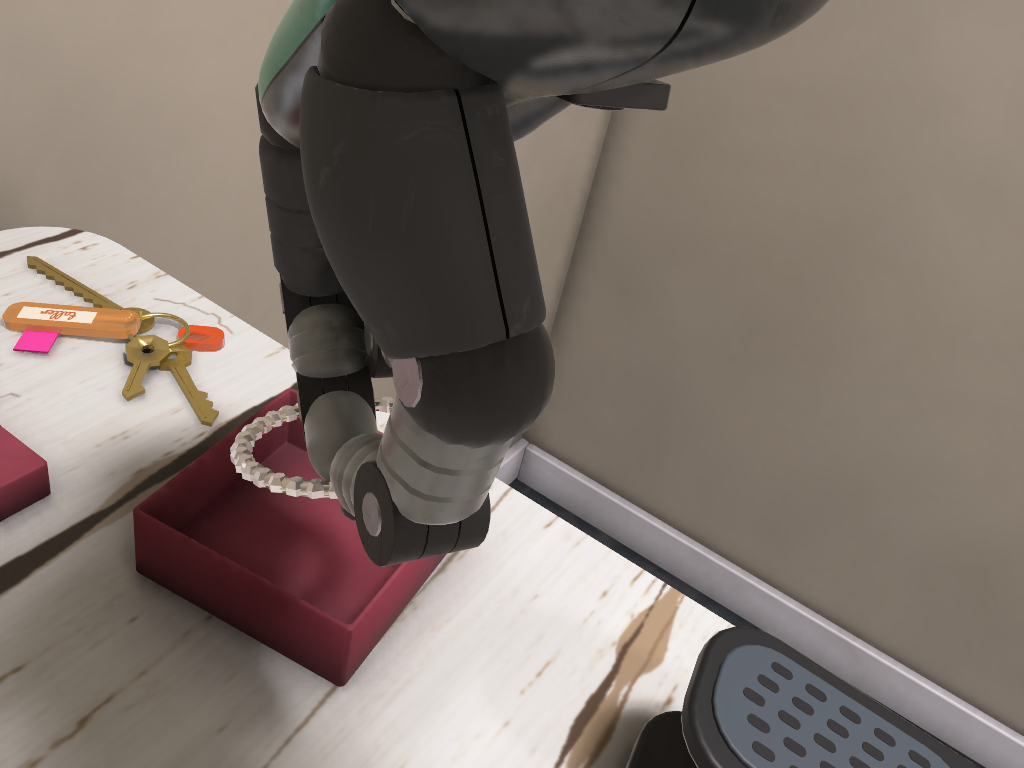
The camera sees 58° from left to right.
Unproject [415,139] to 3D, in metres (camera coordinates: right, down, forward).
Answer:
(-0.016, -0.040, 0.151)

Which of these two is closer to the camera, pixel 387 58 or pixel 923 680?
pixel 387 58

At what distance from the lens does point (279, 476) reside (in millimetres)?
239

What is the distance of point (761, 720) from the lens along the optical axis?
24.7 centimetres

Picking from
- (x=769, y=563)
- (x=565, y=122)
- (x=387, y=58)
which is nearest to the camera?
(x=387, y=58)

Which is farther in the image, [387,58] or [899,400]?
[899,400]

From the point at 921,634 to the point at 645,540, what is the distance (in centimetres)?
37.9

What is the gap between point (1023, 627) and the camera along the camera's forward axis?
1100mm

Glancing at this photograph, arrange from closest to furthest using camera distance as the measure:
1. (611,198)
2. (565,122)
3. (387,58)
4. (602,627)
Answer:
(387,58) < (602,627) < (565,122) < (611,198)

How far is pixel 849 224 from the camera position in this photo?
1018mm

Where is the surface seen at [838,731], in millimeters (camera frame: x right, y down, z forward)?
(90, 95, 254)

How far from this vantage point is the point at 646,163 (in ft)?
3.680

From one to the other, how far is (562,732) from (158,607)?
0.459ft

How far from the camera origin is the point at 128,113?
540mm

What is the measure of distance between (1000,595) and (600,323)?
0.588 metres

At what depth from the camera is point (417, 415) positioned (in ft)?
0.562

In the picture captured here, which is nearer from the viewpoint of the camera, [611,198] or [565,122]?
[565,122]

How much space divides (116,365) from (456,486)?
271 millimetres

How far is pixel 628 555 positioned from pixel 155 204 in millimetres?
946

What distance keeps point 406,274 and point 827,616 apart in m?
1.223

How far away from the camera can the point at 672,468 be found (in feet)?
4.231

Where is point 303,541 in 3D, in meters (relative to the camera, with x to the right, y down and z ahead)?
(-0.076, 0.058, 0.340)

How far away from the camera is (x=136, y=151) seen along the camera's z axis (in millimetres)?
558
